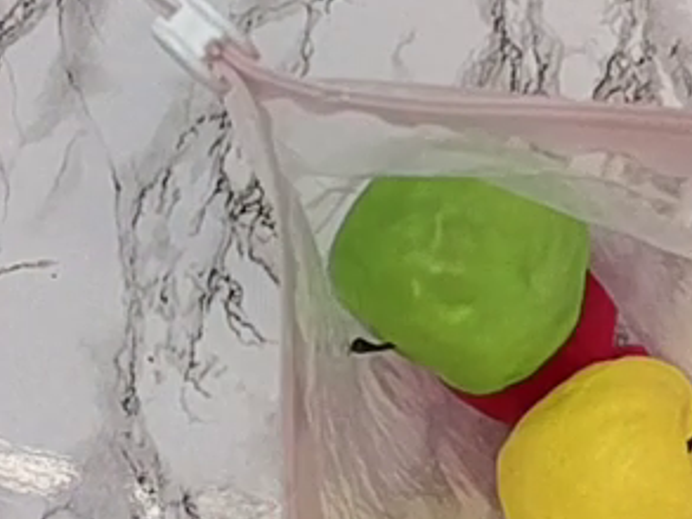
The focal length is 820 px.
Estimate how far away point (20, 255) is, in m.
0.31
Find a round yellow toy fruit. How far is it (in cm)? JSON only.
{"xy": [615, 456], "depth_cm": 22.0}
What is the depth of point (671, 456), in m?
0.22
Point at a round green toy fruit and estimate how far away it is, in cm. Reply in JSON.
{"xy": [461, 272], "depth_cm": 21.9}
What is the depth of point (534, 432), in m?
0.24
